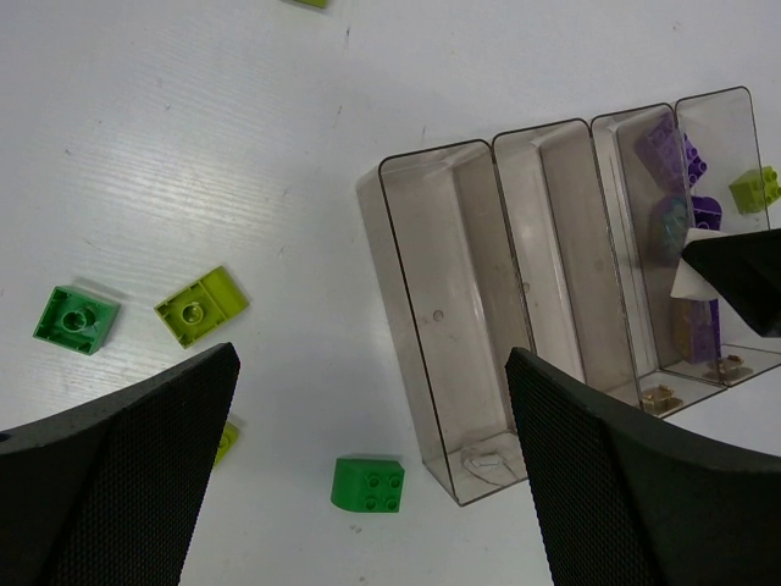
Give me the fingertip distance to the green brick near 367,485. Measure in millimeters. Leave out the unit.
215
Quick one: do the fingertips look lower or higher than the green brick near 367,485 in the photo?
higher
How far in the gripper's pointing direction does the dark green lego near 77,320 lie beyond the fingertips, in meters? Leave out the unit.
0.086
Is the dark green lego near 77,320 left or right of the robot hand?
left
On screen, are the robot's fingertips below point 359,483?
no
